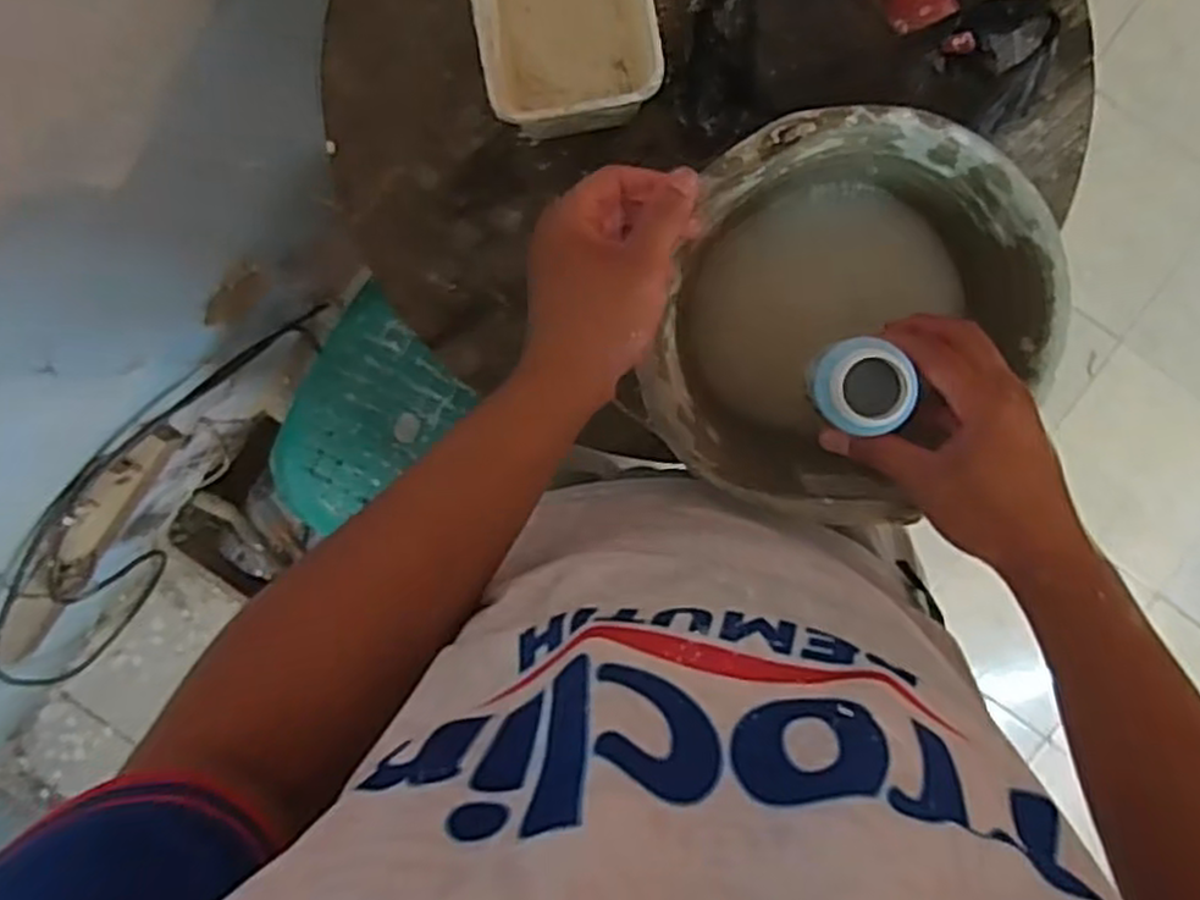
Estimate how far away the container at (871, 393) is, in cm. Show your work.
Endpoints: (808, 385), (922, 385)
Real span: about 6.0 cm
Span in the image = 922 - 808 = 114 px
Focal length: about 860 px
Depth = focal length * real span / span in the image = 860 * 6.0 / 114 = 45.3 cm
